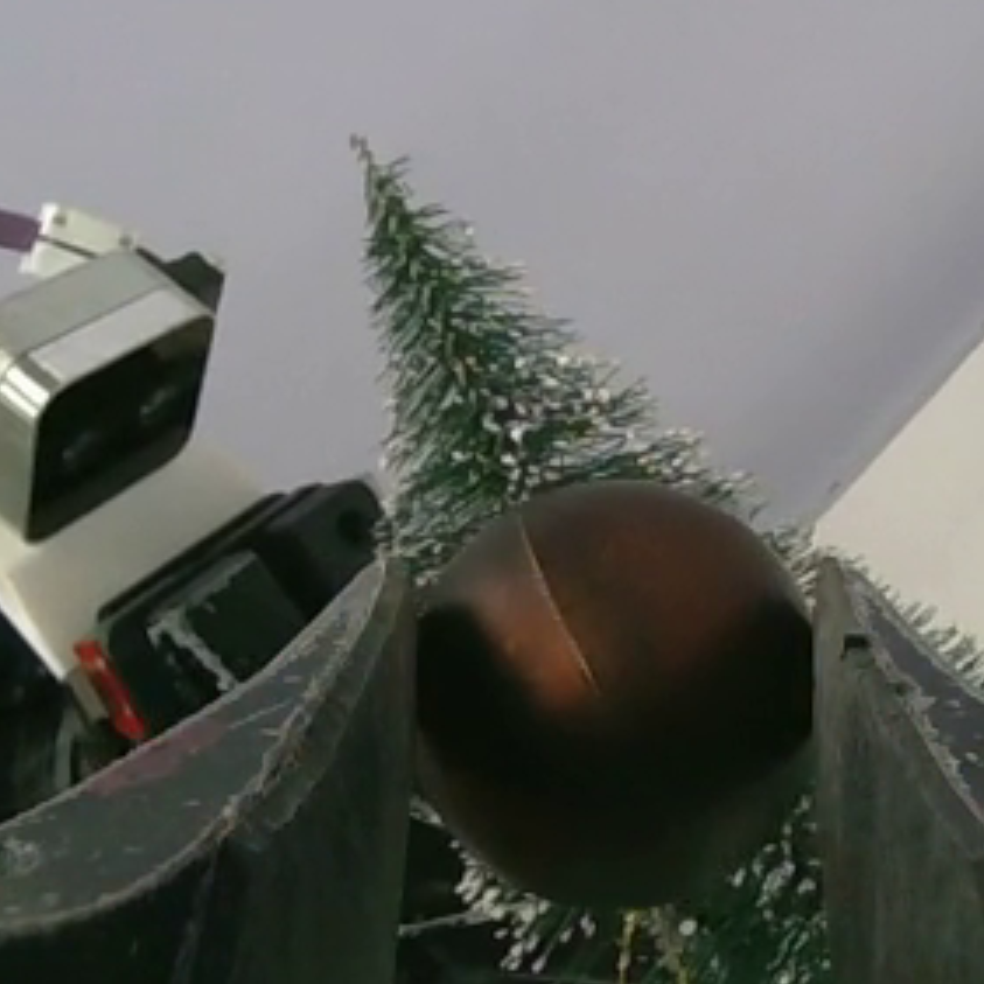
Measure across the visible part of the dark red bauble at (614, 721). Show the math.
Actual size ~ 4.3 cm
Opposite edges: (614, 484), (614, 905)
Size in pixels = 905 - 484 = 421 px
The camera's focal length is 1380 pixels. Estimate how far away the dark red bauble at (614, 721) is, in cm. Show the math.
Depth = focal length * actual size / size in pixels = 1380 * 4.3 / 421 = 14.1 cm
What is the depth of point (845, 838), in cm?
12.2
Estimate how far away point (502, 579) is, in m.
0.139
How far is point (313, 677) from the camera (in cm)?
10.8
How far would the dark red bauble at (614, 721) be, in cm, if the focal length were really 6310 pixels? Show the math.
Depth = focal length * actual size / size in pixels = 6310 * 4.3 / 421 = 64.4 cm
